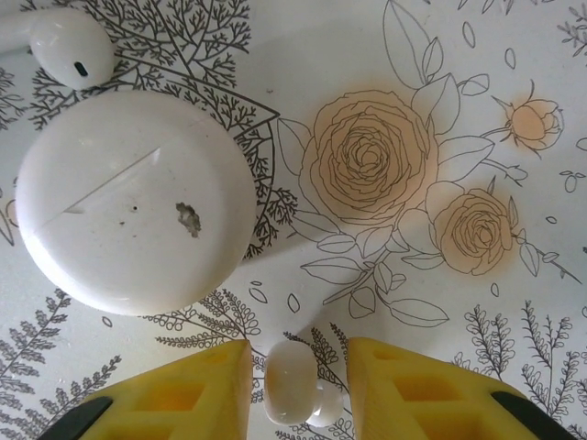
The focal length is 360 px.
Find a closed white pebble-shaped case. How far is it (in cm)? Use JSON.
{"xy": [136, 202], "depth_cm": 7.1}
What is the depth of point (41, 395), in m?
0.091
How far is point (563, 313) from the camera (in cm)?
12.0
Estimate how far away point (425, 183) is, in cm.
10.6
